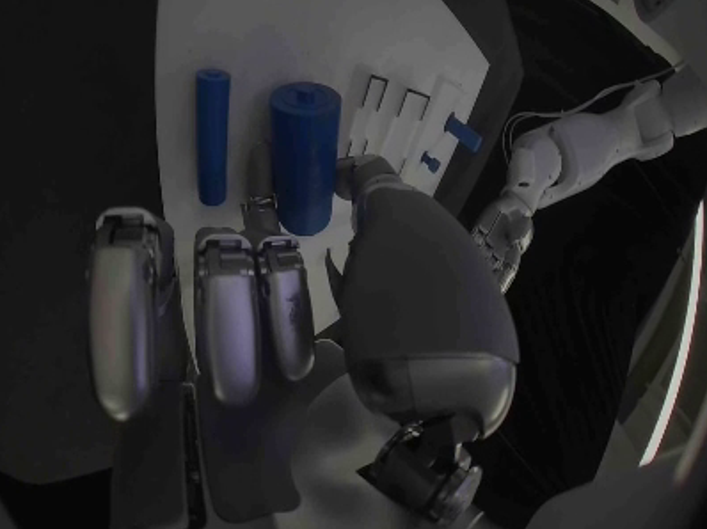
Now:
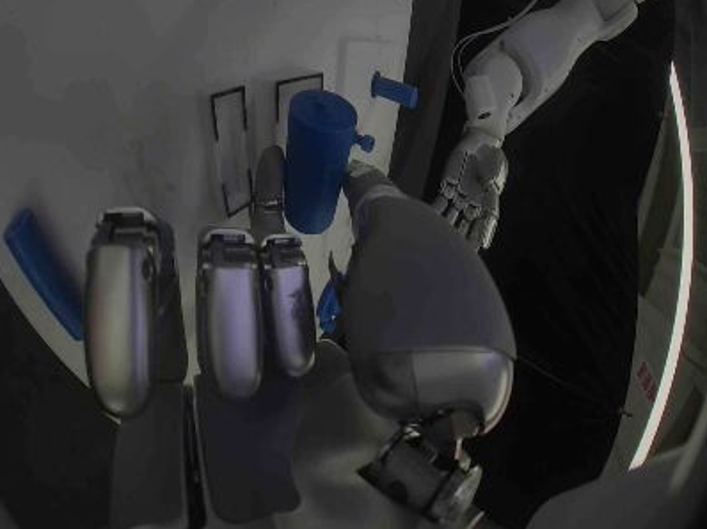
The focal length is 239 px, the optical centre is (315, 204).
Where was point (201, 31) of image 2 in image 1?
[370, 24]
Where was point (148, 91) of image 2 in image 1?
[329, 45]
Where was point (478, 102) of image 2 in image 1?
[521, 171]
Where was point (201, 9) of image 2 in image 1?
[375, 10]
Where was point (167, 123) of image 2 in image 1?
[331, 76]
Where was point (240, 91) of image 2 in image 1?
[384, 81]
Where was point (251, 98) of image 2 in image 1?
[387, 90]
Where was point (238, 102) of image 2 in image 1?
[380, 88]
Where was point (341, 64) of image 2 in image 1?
[434, 96]
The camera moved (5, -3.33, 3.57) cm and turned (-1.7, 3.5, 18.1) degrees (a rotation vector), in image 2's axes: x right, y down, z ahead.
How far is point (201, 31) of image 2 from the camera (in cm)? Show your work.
Same point in image 1: (370, 24)
Lens distortion: too large to triangulate
Depth by eye ≈ 9.4 cm
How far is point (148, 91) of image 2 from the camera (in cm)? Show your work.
Same point in image 1: (329, 45)
Lens distortion: too large to triangulate
Depth by eye ≈ 8.5 cm
